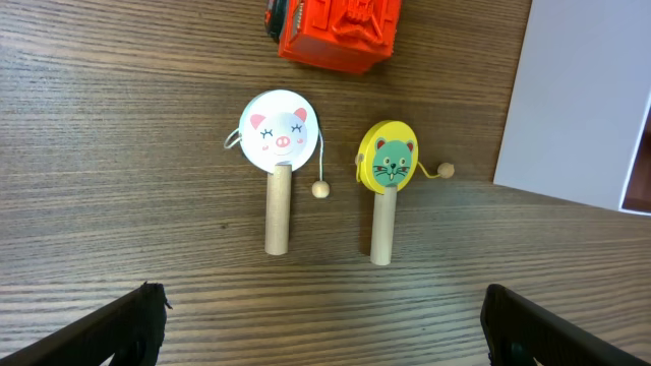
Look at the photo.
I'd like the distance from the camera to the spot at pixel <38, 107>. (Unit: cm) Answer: 17.3 cm.
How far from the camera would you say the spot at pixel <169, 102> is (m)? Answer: 0.191 m or so.
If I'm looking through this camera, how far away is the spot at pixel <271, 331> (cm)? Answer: It's about 23.6 cm away.
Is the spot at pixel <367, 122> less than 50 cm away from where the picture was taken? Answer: yes
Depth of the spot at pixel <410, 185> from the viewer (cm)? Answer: Estimated at 24.8 cm.
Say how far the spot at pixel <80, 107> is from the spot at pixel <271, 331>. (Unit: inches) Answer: Around 7.3 in, point to point.
